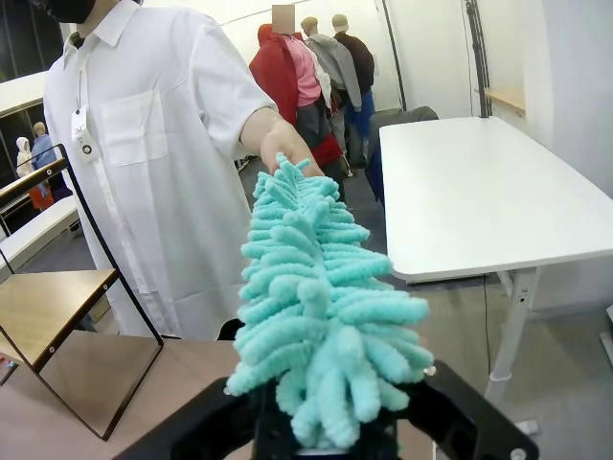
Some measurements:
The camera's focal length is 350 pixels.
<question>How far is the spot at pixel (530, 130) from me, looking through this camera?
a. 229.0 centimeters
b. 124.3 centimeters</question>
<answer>b</answer>
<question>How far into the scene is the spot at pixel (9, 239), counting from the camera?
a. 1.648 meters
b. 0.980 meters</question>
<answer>a</answer>
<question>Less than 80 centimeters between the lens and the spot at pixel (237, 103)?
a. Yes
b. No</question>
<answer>a</answer>
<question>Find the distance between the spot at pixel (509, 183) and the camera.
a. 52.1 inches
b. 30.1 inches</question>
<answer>b</answer>
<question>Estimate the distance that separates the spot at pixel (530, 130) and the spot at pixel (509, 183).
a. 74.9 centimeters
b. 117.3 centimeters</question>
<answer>a</answer>
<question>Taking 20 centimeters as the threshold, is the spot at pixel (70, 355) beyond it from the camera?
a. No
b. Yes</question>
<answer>b</answer>
